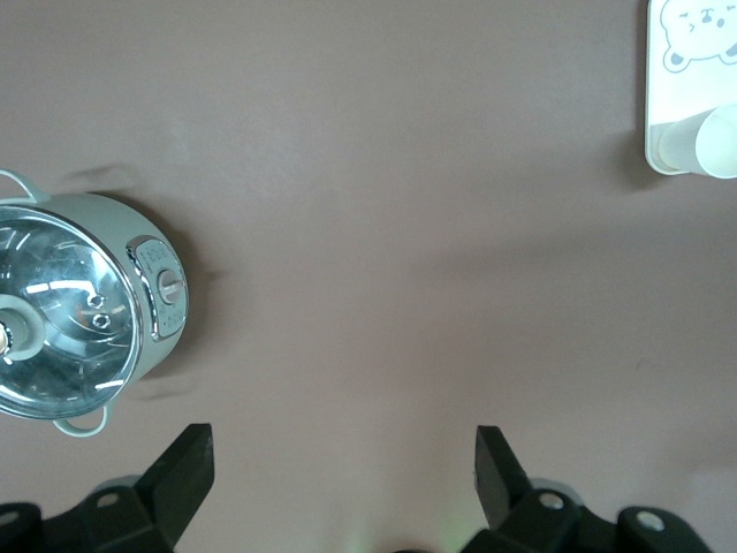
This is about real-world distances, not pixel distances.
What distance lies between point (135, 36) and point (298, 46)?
0.195 meters

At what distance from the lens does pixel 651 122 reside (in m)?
0.533

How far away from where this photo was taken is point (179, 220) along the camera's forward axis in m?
0.579

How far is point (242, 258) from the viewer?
1.936ft

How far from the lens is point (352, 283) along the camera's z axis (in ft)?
1.950

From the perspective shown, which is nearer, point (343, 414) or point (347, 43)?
point (347, 43)

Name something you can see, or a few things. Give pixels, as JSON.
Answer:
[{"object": "cup", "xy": [721, 141]}]

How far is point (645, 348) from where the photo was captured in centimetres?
60.7

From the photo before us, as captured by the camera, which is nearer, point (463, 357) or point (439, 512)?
point (463, 357)

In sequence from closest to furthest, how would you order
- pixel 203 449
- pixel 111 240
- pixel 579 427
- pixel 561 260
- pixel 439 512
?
pixel 203 449, pixel 111 240, pixel 561 260, pixel 579 427, pixel 439 512

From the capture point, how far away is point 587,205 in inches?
22.13

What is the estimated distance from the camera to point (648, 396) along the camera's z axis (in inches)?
24.56

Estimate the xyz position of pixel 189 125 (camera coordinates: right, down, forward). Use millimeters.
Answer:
(-226, -193, 549)

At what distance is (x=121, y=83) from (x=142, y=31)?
0.066 meters

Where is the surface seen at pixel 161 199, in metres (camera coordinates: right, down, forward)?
(-0.271, -0.105, 0.573)

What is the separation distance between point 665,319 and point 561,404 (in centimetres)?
18.0

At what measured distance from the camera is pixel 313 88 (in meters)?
0.535

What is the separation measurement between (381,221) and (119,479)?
1.797 ft
